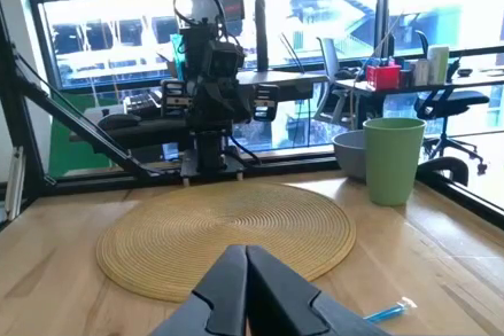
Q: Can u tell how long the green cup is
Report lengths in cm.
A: 13.7 cm
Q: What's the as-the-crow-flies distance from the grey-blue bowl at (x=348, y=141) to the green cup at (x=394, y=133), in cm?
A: 18.4 cm
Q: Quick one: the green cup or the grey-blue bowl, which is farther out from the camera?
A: the grey-blue bowl
